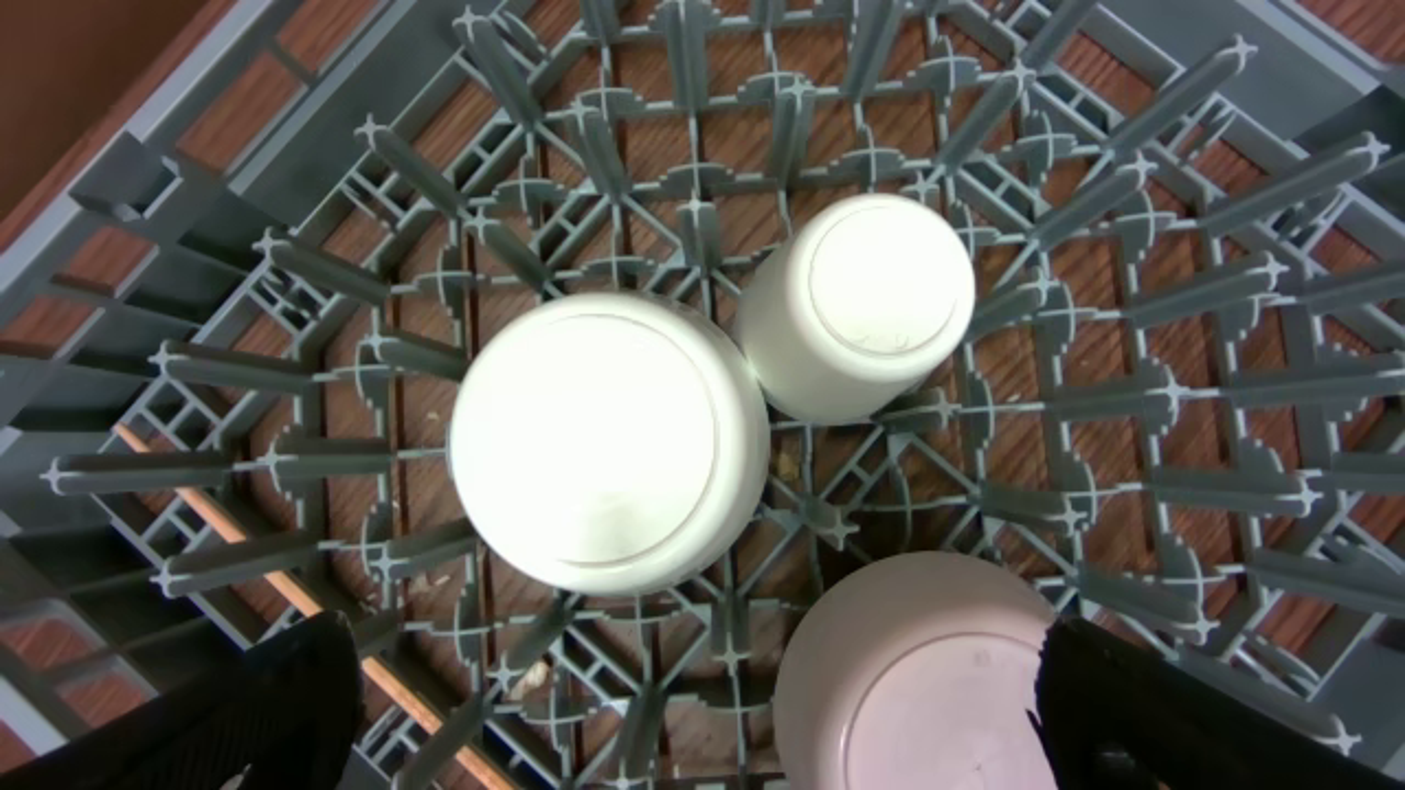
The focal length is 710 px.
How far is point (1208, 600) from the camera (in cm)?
30.6
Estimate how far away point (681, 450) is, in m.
0.23
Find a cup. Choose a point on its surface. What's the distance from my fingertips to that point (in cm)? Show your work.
Where the fingertips would meet: pixel (693, 652), depth ≈ 9.5 cm
Cup: pixel (863, 308), depth ≈ 21.2 cm
Ahead = object depth − fingertip depth = 21.2 − 9.5 = 11.7 cm
Right of the fingertips ≈ 5.0 cm
Down from the fingertips ≈ -6.0 cm
Distance = √(ahead² + right² + down²) = √(11.7² + 5.0² + (-6.0)²) = 14.1 cm
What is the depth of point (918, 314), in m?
0.21
